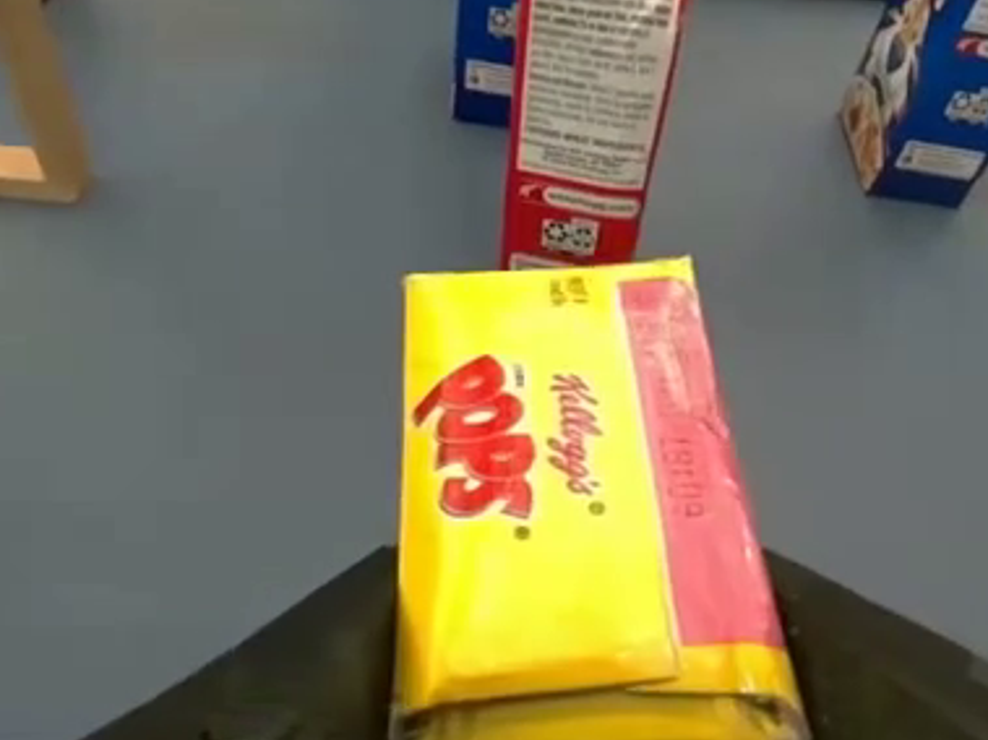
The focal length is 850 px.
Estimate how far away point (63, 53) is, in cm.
36.1
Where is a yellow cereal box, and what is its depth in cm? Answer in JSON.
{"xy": [598, 738], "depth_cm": 7.9}
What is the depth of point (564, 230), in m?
0.251
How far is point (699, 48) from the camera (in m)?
0.424
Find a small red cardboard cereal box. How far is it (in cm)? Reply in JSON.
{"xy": [603, 6], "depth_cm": 20.0}
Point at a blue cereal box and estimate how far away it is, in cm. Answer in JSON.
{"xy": [978, 11], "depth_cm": 29.6}
